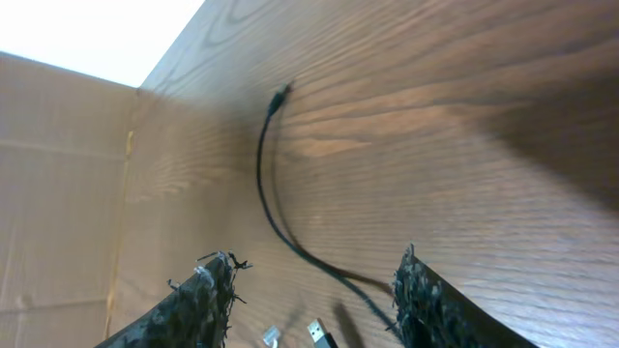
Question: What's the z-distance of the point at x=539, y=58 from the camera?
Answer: 157 millimetres

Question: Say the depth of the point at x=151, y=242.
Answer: 626 millimetres

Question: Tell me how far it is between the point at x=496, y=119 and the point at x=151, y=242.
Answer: 639 millimetres

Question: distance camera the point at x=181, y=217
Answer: 515 millimetres

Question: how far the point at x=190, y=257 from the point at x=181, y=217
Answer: 77 millimetres

